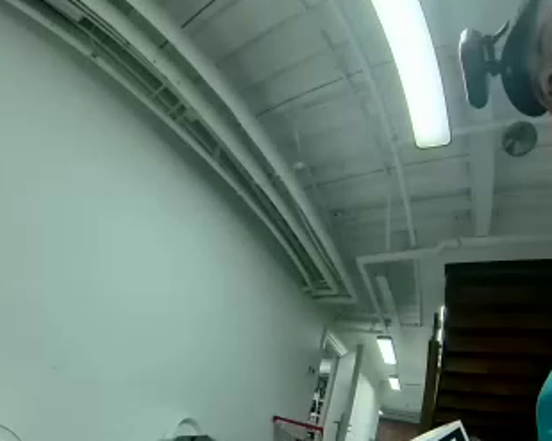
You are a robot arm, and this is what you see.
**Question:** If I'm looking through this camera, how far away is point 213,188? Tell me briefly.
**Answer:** The camera is separated from point 213,188 by 6.3 feet.

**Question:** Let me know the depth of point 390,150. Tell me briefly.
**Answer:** In camera coordinates, point 390,150 has a depth of 6.4 feet.

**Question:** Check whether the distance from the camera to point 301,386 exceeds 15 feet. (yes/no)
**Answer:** no

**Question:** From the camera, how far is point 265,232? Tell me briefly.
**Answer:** Point 265,232 has a depth from the camera of 7.9 feet.

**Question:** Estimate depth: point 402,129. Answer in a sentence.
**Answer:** The distance between the camera and point 402,129 comes out to 5.8 feet.

